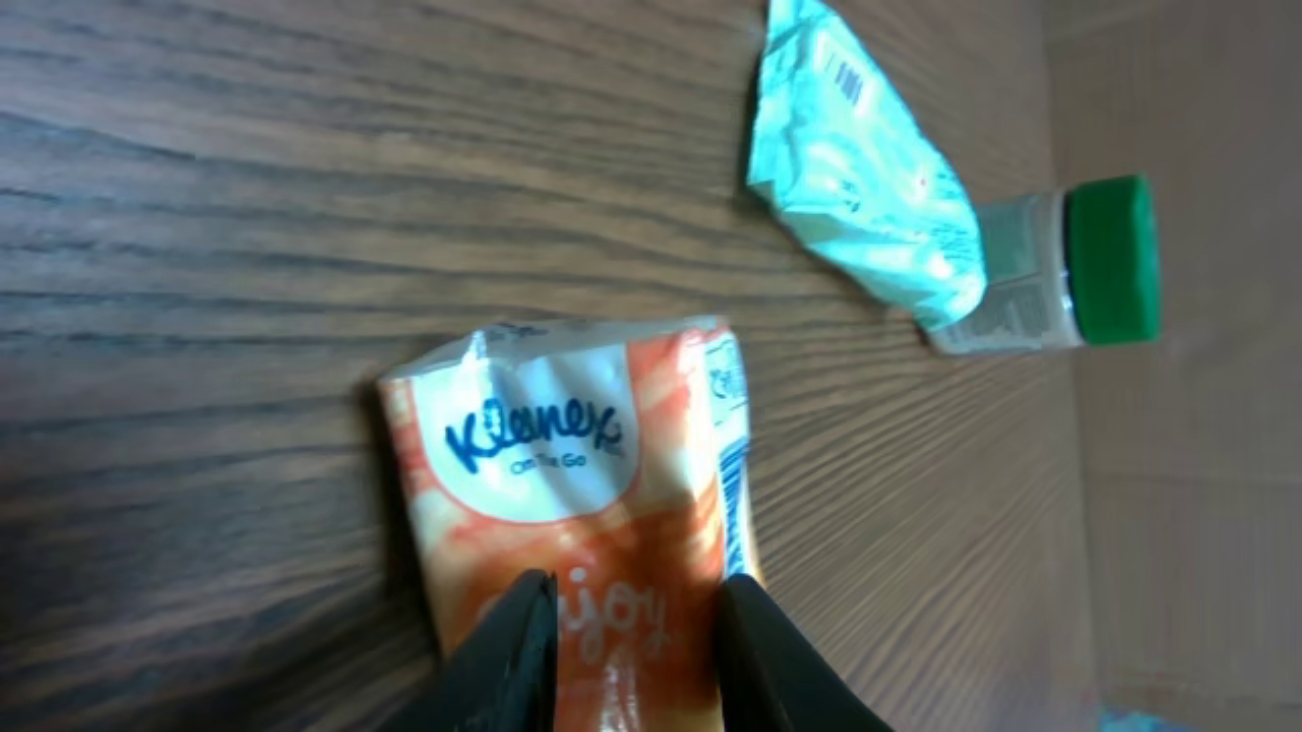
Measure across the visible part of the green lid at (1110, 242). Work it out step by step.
Real span: about 6.2 cm
Edge pixels: (1105, 180), (1120, 342)
Apparent span = sqrt((1120 - 1105)^2 + (342 - 180)^2) = 163 px
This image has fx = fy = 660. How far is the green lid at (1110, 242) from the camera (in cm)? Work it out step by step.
Distance = focal length * real span / apparent span = 660 * 6.2 / 163 = 25.1 cm
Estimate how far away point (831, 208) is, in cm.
18.8
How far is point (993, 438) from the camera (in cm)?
37.8
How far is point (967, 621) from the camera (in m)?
0.324
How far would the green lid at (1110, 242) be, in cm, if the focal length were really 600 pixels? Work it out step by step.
Distance = focal length * real span / apparent span = 600 * 6.2 / 163 = 22.8 cm
